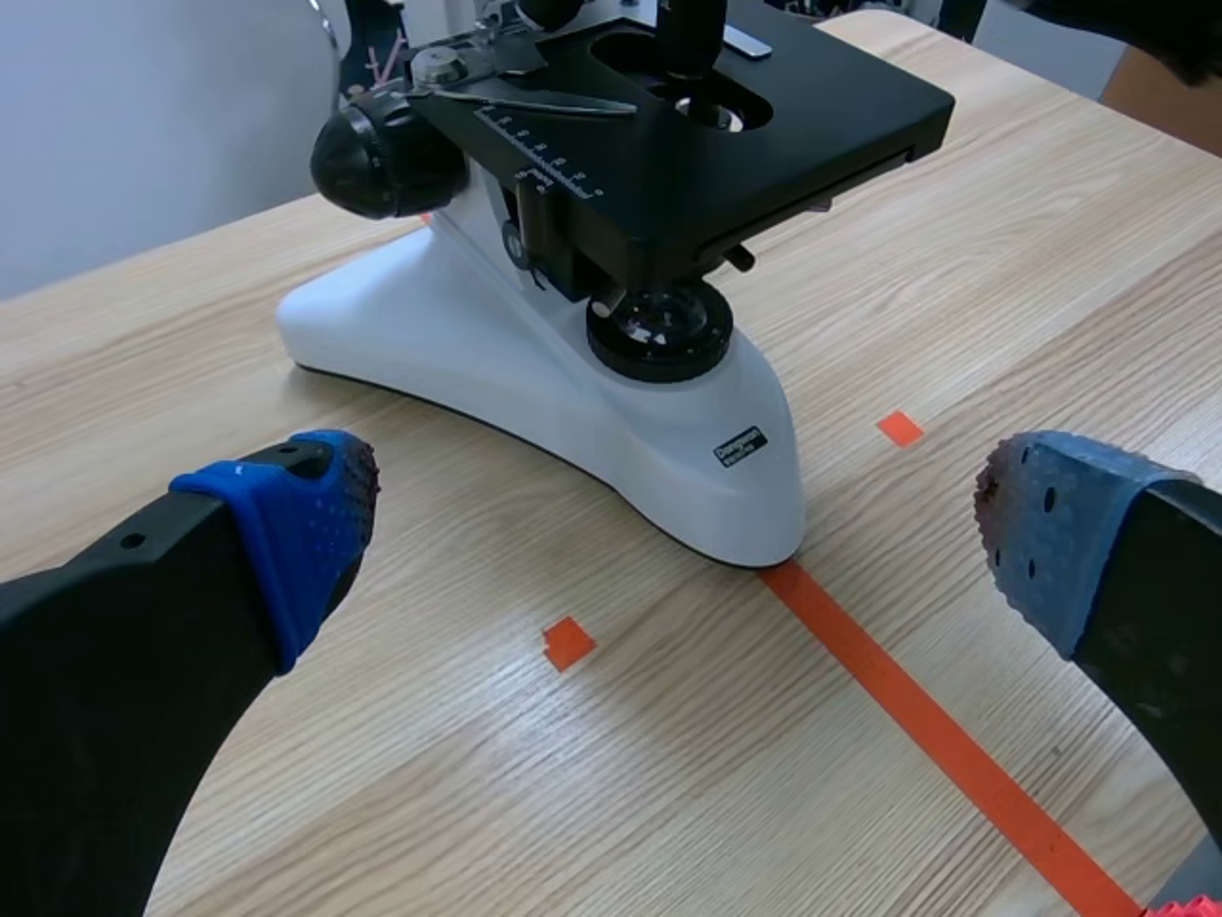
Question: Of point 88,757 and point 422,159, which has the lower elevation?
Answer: point 422,159

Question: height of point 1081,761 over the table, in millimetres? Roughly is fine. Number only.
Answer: 0

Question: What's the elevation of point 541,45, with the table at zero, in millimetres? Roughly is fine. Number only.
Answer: 187

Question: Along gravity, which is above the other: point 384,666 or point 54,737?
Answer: point 54,737

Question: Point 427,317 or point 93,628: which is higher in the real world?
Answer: point 93,628

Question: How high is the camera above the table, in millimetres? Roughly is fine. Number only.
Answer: 305

